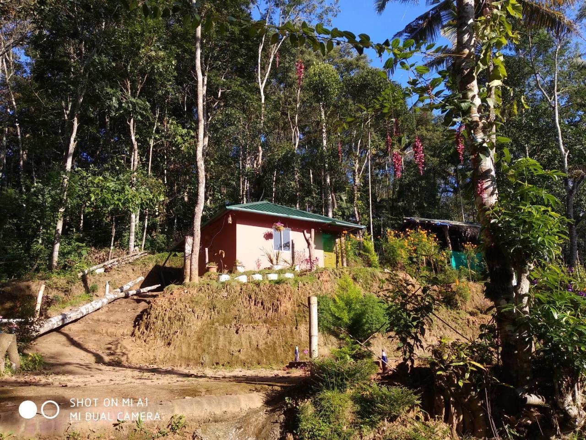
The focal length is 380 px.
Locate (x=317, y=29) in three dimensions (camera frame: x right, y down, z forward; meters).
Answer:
(0.17, -1.31, 2.60)

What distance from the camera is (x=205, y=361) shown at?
9875 millimetres

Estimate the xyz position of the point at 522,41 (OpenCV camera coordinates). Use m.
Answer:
(11.67, -9.08, 19.20)

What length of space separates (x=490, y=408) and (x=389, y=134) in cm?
530

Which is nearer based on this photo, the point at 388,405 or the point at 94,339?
the point at 388,405

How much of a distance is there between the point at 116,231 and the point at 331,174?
530 inches

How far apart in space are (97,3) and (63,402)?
17.9m

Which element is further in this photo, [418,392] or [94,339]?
[94,339]

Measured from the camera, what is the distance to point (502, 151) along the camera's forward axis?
3807 mm

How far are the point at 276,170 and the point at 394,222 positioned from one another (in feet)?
33.9

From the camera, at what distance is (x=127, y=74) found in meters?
19.5

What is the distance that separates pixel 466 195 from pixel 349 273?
9.21m

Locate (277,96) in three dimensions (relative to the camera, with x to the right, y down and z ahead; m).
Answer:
(-1.14, -9.13, 27.97)

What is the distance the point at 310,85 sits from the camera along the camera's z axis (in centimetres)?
2347

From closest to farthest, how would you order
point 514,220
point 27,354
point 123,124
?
point 514,220 → point 27,354 → point 123,124

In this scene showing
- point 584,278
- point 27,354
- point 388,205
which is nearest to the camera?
point 584,278

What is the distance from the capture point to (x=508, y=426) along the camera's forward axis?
3.68 metres

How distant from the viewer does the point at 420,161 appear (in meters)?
6.58

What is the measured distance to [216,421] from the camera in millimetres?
4695

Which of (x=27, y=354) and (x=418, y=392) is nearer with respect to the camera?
(x=418, y=392)

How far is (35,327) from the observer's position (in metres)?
10.1

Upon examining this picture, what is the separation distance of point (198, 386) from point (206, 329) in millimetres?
4810

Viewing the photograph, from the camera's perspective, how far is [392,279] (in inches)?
186
